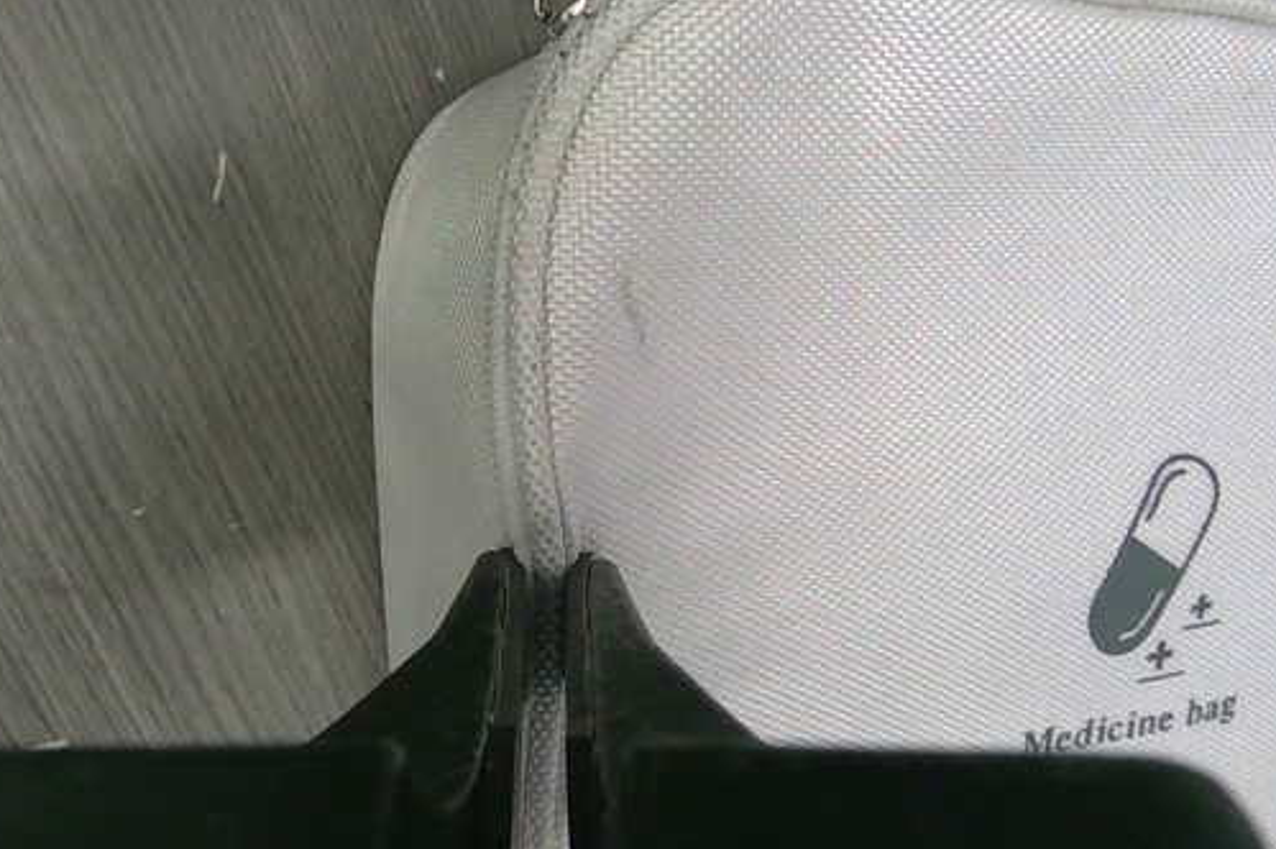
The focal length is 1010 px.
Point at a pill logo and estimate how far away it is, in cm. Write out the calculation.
Location: (1174, 515)
Opposite edges: (1107, 654), (1201, 458)
Span in the image = √((1201 - 1107)² + (654 - 458)²) = 217 px
True span ≈ 3.9 cm
Depth = focal length × true span / span in the image = 1010 × 3.9 / 217 = 18.2 cm
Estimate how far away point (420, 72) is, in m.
0.21
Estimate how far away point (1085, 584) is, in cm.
17.8
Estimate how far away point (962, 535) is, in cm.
16.6
